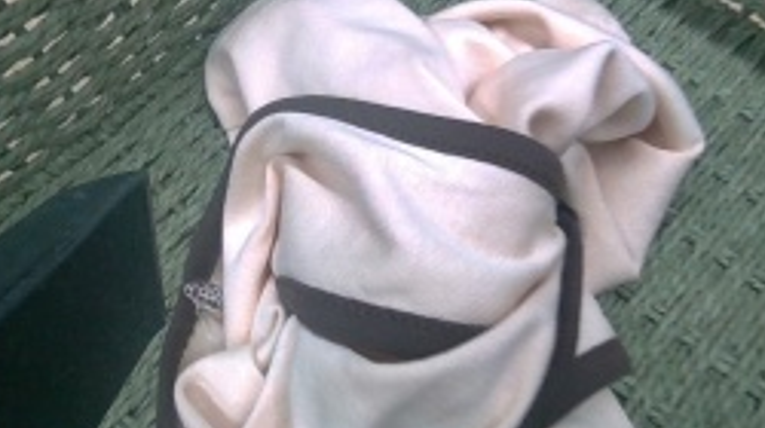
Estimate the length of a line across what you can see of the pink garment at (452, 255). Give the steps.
True size ≈ 12.6 cm
Edges: (198, 234), (640, 271)
Size in the image = √((640 - 198)² + (271 - 234)²) = 444 px
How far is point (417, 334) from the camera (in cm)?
12.6
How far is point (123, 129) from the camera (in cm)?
21.7
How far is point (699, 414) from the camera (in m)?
0.18
